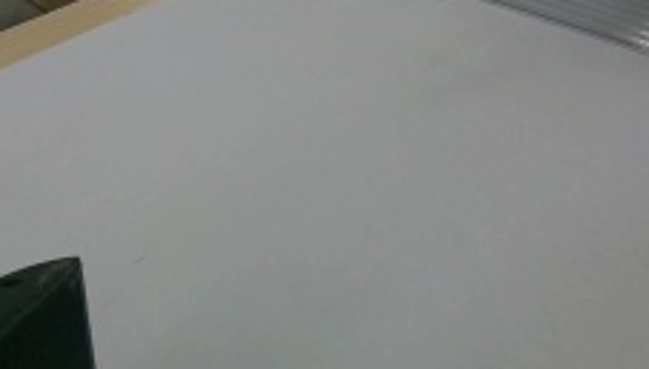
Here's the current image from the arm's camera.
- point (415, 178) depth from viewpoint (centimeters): 29
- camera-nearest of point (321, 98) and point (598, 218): point (598, 218)
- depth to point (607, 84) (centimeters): 34
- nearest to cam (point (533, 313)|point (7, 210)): point (533, 313)
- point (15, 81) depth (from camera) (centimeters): 37
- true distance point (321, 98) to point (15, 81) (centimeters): 18
